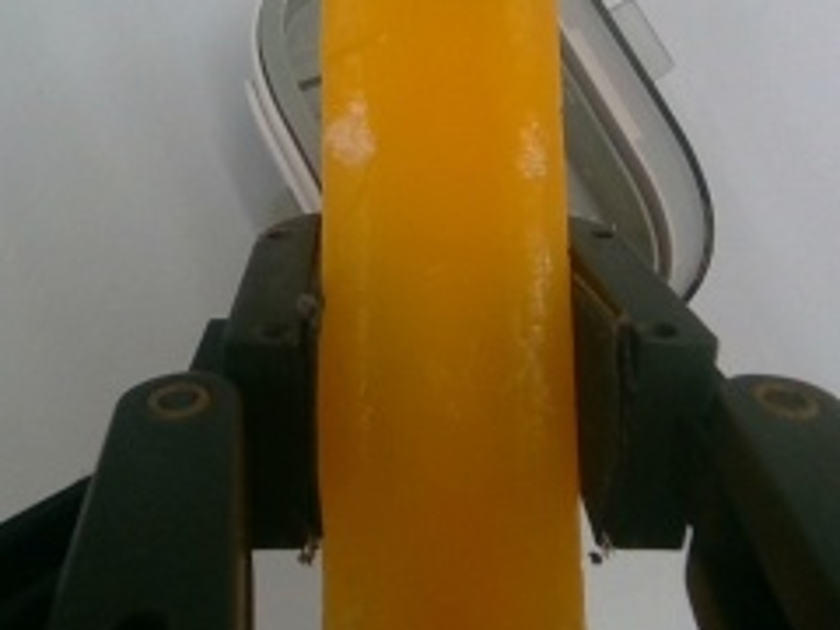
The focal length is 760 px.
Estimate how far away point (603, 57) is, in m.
0.18
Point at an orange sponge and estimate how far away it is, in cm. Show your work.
Position in the image: (442, 271)
Endpoints: (325, 288), (570, 279)
Span in pixels = √((570 − 325)² + (288 − 279)²) = 245 px
Real span ≈ 2.8 cm
Depth = focal length × real span ÷ span in pixels = 760 × 2.8 ÷ 245 = 8.7 cm
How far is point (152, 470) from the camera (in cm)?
6.2
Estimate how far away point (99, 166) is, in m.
0.23
